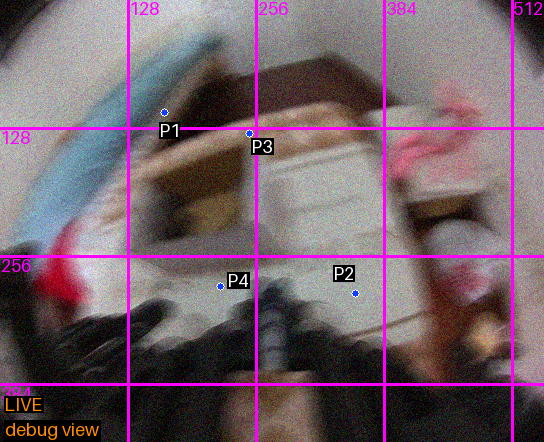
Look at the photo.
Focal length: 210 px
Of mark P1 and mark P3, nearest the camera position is mark P3.
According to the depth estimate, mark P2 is nineteen centimetres from the camera.
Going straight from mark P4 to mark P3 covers twenty-eight centimetres.
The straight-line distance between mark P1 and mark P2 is ninety-one centimetres.
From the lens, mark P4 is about twenty-three centimetres away.
